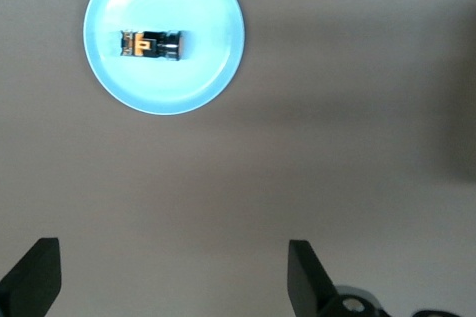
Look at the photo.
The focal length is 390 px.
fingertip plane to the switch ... 0.28m
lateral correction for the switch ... left
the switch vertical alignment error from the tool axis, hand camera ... 0.11m up
